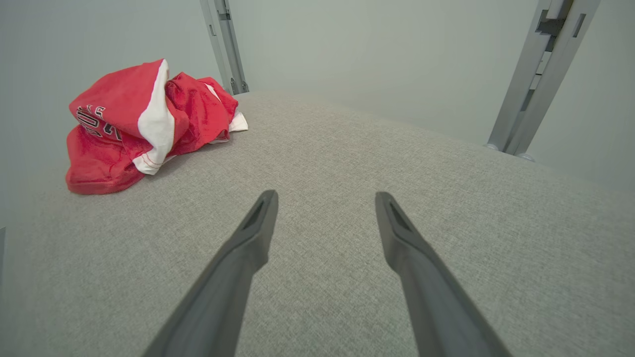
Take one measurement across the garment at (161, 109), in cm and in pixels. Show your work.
Actual size ≈ 22.0 cm
Endpoints: (68, 154), (218, 83)
Size in the image = sqrt((218 - 68)^2 + (154 - 83)^2) = 166 px
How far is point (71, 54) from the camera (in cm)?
61.9
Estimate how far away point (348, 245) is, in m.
0.185
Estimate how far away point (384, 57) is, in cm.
61.8
